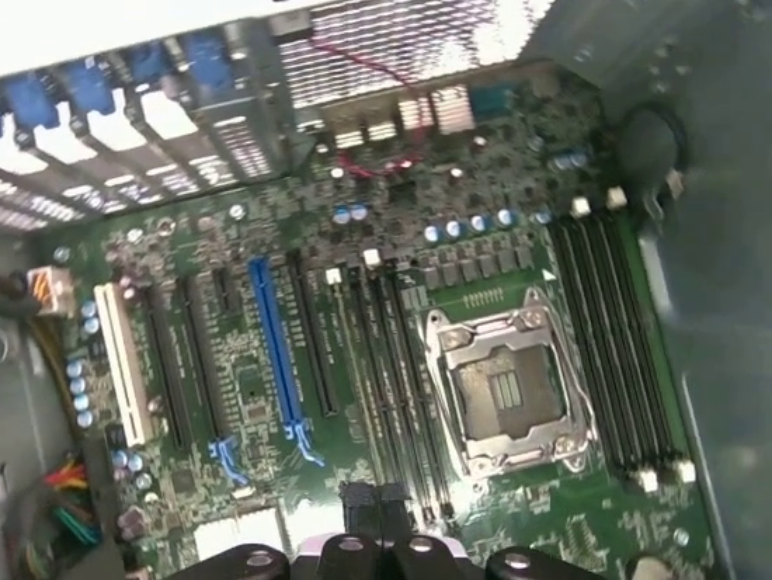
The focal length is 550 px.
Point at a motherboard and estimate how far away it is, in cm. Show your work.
Location: (414, 312)
Endpoints: (109, 458), (659, 332)
Size in the image = √((659 − 109)² + (458 − 332)²) = 564 px
Actual size ≈ 30.6 cm
Depth = focal length × actual size ÷ size in the image = 550 × 30.6 ÷ 564 = 29.8 cm
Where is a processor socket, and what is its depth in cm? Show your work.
Location: (514, 406)
Endpoints: (492, 315), (527, 465)
Size in the image = √((527 − 492)² + (465 − 315)²) = 154 px
Actual size ≈ 8.3 cm
Depth = focal length × actual size ÷ size in the image = 550 × 8.3 ÷ 154 = 29.6 cm
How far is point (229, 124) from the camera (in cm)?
21.7
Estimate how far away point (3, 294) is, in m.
0.248
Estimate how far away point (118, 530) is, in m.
0.288
